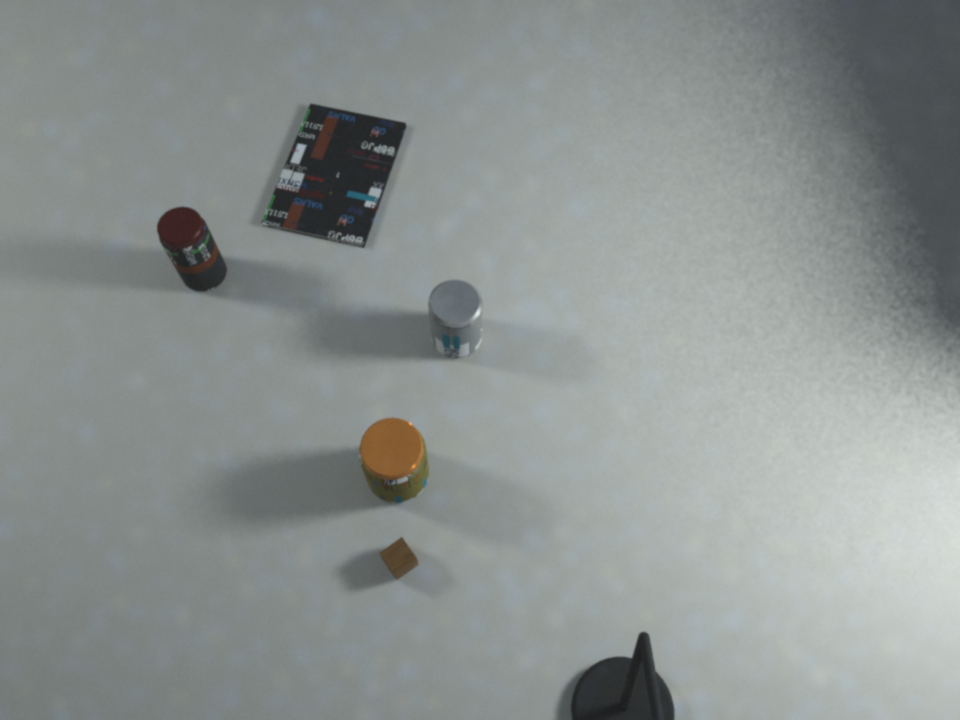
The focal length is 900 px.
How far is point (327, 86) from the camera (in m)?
1.523
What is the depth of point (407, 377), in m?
1.301
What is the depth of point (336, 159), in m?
1.447
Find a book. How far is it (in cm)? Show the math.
Location: (335, 175)
Edge pixels: (288, 158), (383, 191)
Size in the image = √((383 − 288)² + (191 − 158)²) = 101 px
True size ≈ 16.6 cm
Depth = focal length × true size ÷ size in the image = 900 × 16.6 ÷ 101 = 147.9 cm
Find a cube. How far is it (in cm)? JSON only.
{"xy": [399, 558], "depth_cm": 115.7}
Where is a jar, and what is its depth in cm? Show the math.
Location: (191, 248)
Edge pixels: (170, 259), (213, 238)
Size in the image = √((213 − 170)² + (259 − 238)²) = 48 px
True size ≈ 6.6 cm
Depth = focal length × true size ÷ size in the image = 900 × 6.6 ÷ 48 = 123.8 cm
